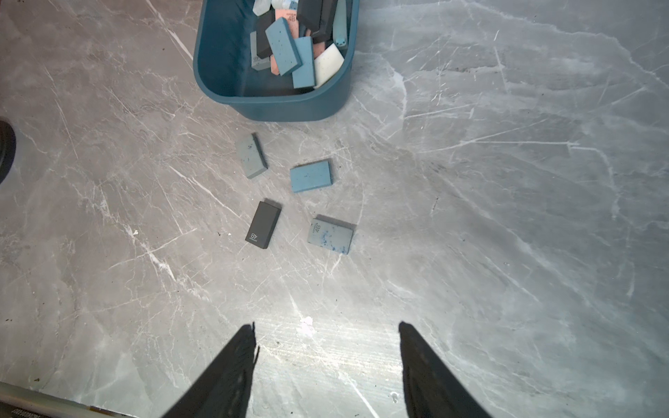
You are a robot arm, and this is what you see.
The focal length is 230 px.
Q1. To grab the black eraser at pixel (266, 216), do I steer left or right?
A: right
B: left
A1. B: left

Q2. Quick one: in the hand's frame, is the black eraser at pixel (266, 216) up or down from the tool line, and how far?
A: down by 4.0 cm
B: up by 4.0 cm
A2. A: down by 4.0 cm

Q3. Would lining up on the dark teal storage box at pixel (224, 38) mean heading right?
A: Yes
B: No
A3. B: No

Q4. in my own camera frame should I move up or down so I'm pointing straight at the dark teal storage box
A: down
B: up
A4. B: up

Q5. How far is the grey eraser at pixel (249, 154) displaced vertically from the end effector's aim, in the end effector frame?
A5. up by 1.4 cm

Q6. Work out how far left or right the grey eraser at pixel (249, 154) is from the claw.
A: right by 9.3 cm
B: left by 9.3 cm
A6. B: left by 9.3 cm

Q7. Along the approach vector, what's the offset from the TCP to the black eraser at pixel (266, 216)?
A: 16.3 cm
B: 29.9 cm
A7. A: 16.3 cm

